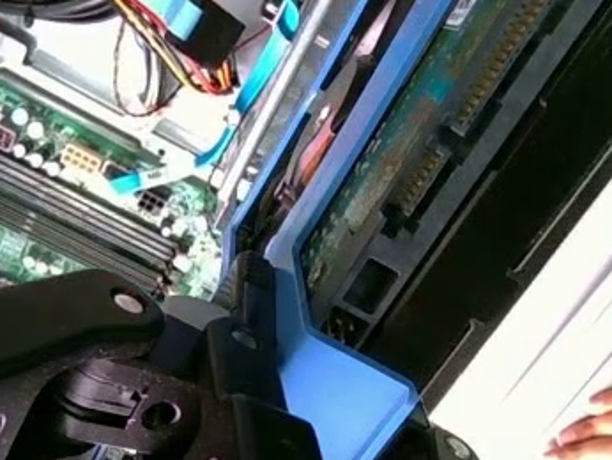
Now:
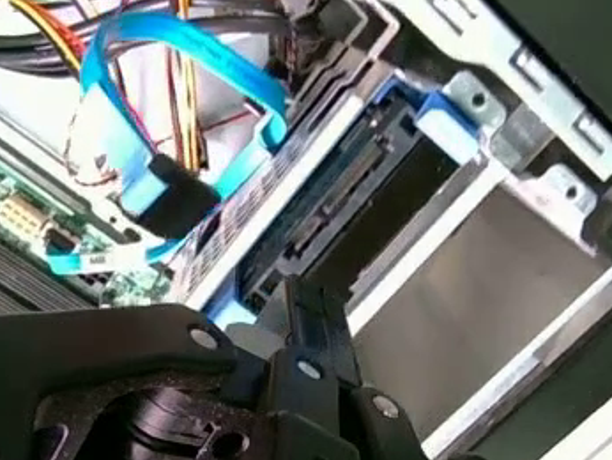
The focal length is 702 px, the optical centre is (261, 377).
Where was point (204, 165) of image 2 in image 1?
[234, 84]
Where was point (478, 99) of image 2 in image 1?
out of view
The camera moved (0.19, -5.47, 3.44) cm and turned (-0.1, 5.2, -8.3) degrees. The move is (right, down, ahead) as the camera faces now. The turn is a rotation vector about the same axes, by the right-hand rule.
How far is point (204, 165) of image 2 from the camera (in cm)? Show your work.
Match in image 1: (234, 84)
Lens distortion: small
Corrected for the turn = (234, 84) rotated by (0.1, -5.2, 8.3) degrees = (213, 76)
Shift in y = 76 − 165 = -89 px
Pixels from centre = 76 − 377 = -301 px
Depth = (focal length × move down − pixels from centre × move ahead) ÷ shift = (702 × (-5.47) − (-301) × 3.44) ÷ (-89) = (-3839.94 − (-1035.44)) ÷ (-89) = -2804.5 ÷ (-89) = 31.5 cm
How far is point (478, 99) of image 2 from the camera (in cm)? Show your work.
Match in image 1: out of view, so can't triangulate
Depth ≈ 17.1 cm
